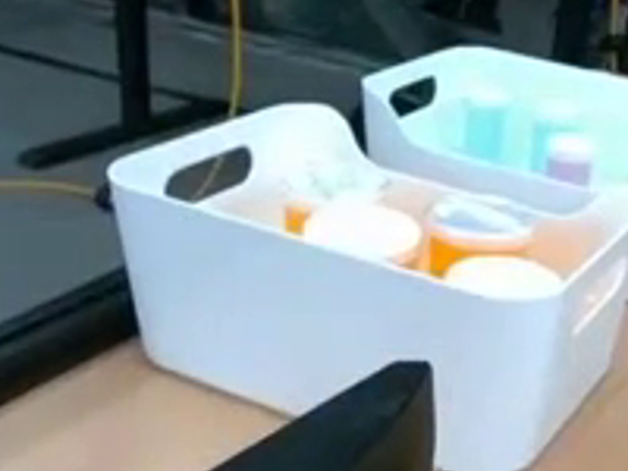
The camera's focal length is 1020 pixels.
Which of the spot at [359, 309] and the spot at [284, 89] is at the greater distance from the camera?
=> spot at [284, 89]
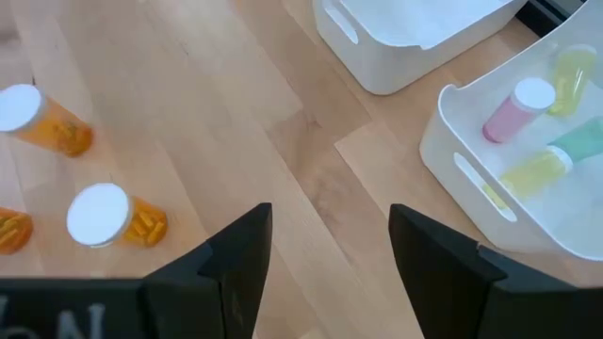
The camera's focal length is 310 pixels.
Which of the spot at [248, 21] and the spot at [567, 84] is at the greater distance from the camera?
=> spot at [248, 21]
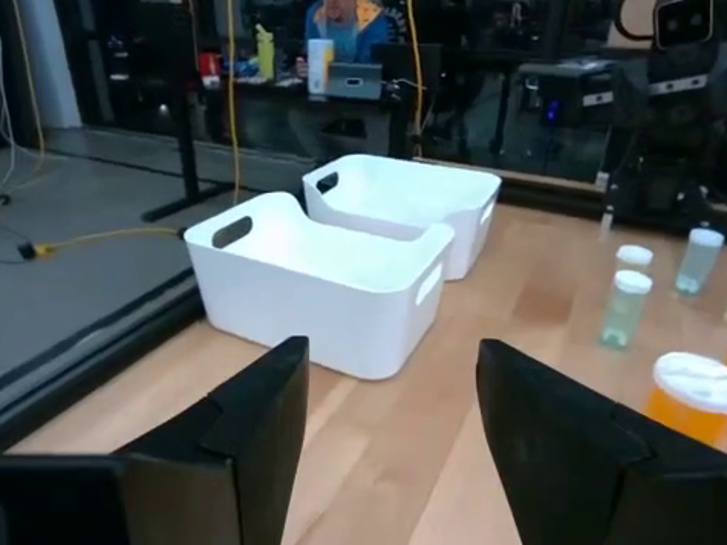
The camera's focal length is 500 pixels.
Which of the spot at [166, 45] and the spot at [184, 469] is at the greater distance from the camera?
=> spot at [166, 45]
